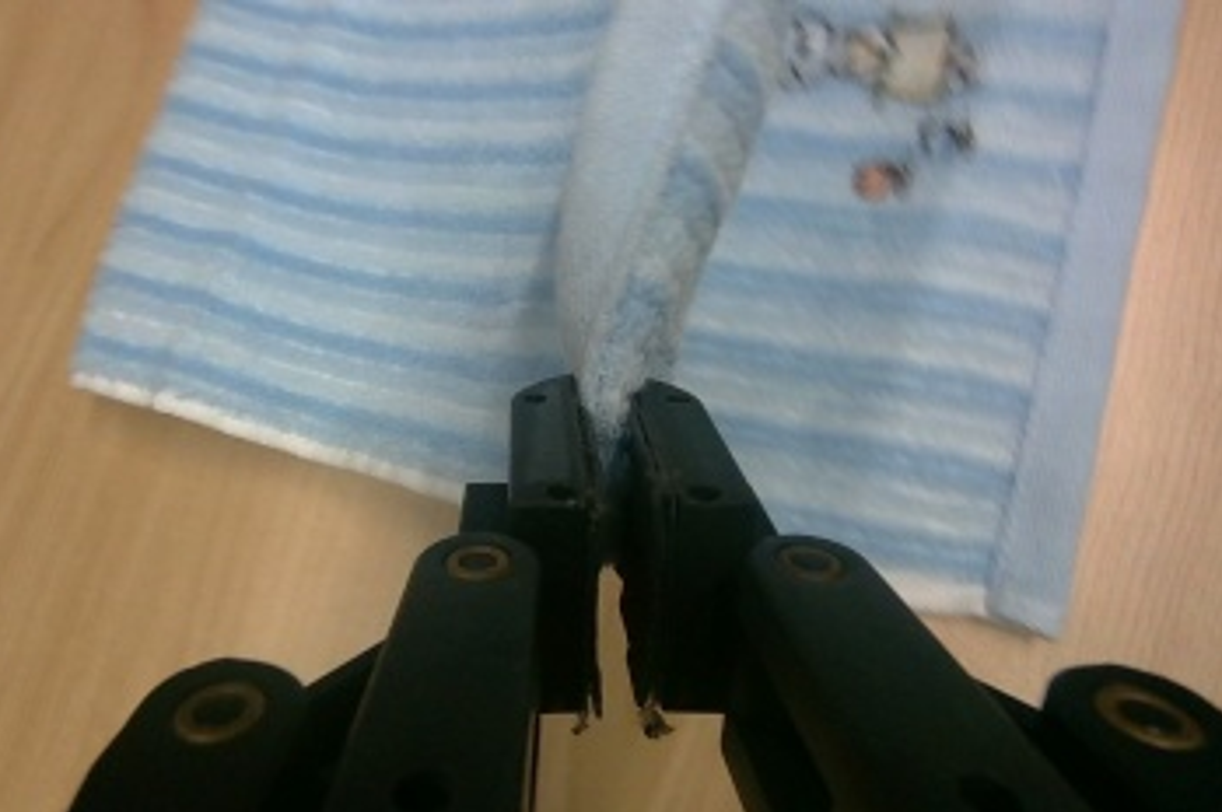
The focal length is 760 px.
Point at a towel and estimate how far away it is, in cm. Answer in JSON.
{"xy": [772, 201], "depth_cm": 19.0}
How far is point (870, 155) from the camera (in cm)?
18.6
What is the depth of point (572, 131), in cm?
20.7
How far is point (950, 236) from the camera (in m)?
0.180
